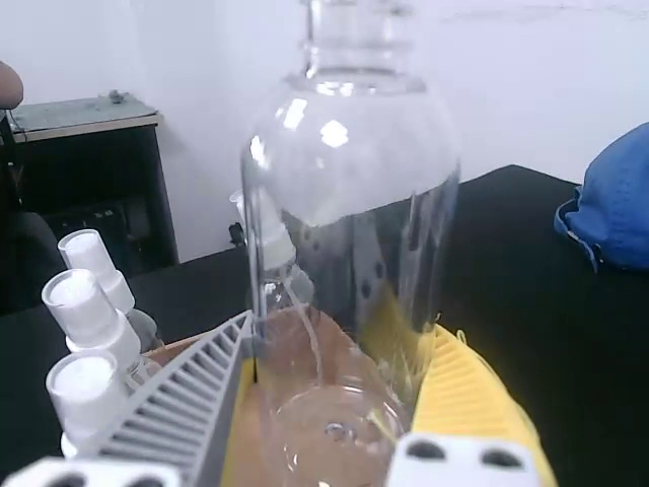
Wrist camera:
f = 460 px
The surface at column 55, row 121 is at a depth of 1.514 m.
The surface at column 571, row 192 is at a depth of 0.695 m.
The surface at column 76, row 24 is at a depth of 1.559 m.
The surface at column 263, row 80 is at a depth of 1.402 m.
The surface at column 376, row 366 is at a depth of 0.106 m.
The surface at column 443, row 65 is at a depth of 0.846 m.
